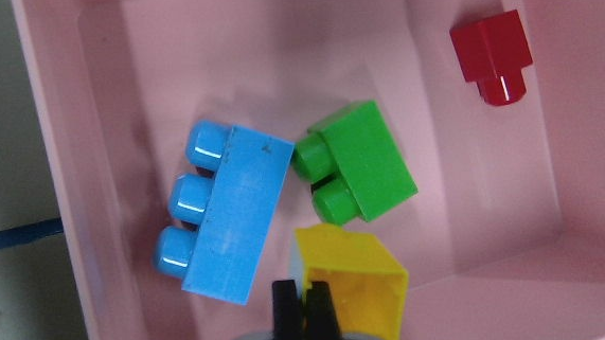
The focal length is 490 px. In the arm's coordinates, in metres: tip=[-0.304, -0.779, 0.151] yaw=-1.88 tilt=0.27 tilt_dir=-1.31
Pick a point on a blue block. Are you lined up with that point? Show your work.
Blue block: at (231, 206)
Going straight down, the gripper lands at: (246, 241)
Gap right in the picture ≈ -0.008 m
Gap up in the picture ≈ 0.021 m
Picture right, in the arm's axes = (cos(yaw), sin(yaw)) = (cos(-1.88), sin(-1.88)) = (-0.304, -0.953)
Picture up, in the arm's axes = (-sin(yaw), cos(yaw)) = (0.953, -0.304)
Move = gap right · picture right + gap up · picture up = -0.008 · (-0.304, -0.953) + 0.021 · (0.953, -0.304) = (0.022, 0.001) m
Target = tip + move = (-0.304, -0.779) + (0.022, 0.001) = (-0.282, -0.778) m
Length of the move = √(0.022² + 0.001²) = 0.022 m
Lined up (within 0.02 m)? 0.022 ≥ 0.02, so no
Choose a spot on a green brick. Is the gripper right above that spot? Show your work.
Green brick: at (349, 158)
Going straight down, the gripper lands at: (246, 241)
Gap right in the picture ≈ 0.061 m
Gap up in the picture ≈ 0.045 m
Picture right, in the arm's axes = (cos(yaw), sin(yaw)) = (cos(-1.88), sin(-1.88)) = (-0.304, -0.953)
Picture up, in the arm's axes = (-sin(yaw), cos(yaw)) = (0.953, -0.304)
Move = gap right · picture right + gap up · picture up = 0.061 · (-0.304, -0.953) + 0.045 · (0.953, -0.304) = (0.024, -0.072) m
Target = tip + move = (-0.304, -0.779) + (0.024, -0.072) = (-0.280, -0.851) m
Length of the move = √(0.024² + (-0.072)²) = 0.076 m
Lined up (within 0.02 m)? 0.076 ≥ 0.02, so no
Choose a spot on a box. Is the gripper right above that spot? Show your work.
Box: at (260, 12)
Going straight down, the gripper lands at: (246, 241)
Gap right in the picture ≈ 0.018 m
Gap up in the picture ≈ 0.138 m
Picture right, in the arm's axes = (cos(yaw), sin(yaw)) = (cos(-1.88), sin(-1.88)) = (-0.304, -0.953)
Picture up, in the arm's axes = (-sin(yaw), cos(yaw)) = (0.953, -0.304)
Move = gap right · picture right + gap up · picture up = 0.018 · (-0.304, -0.953) + 0.138 · (0.953, -0.304) = (0.126, -0.059) m
Target = tip + move = (-0.304, -0.779) + (0.126, -0.059) = (-0.178, -0.838) m
Length of the move = √(0.126² + (-0.059)²) = 0.139 m
Lined up (within 0.02 m)? 0.139 ≥ 0.02, so no
